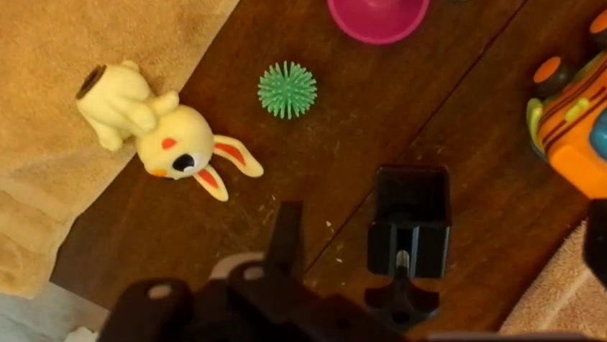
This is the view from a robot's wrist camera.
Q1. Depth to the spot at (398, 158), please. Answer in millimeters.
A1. 396 mm.

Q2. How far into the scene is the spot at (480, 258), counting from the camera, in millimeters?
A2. 430 mm.

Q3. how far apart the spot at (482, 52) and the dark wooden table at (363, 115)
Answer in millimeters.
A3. 94 mm.

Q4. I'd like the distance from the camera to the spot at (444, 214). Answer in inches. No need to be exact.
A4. 14 in.

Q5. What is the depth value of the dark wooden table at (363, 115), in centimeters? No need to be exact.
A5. 38 cm.

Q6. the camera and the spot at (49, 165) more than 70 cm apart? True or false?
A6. False.

